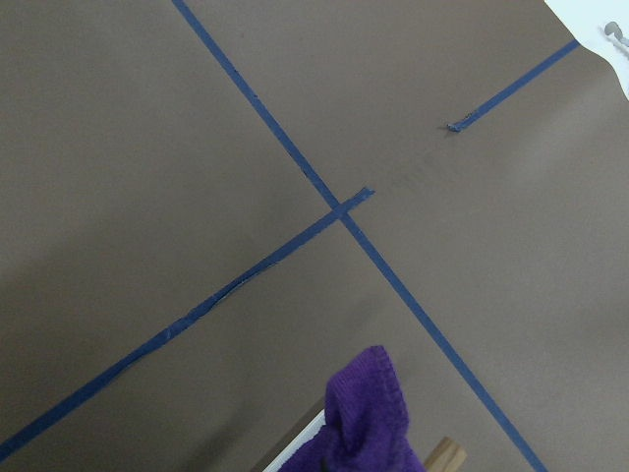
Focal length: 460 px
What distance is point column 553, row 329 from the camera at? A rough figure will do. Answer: 18 inches
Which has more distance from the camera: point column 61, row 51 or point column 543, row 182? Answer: Point column 543, row 182
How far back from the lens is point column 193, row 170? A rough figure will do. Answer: 16 inches
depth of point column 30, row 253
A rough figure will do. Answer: 14 inches
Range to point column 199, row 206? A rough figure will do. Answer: 15 inches
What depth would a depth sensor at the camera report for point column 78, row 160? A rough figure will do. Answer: 15 inches
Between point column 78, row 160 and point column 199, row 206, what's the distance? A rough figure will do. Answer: 4 inches
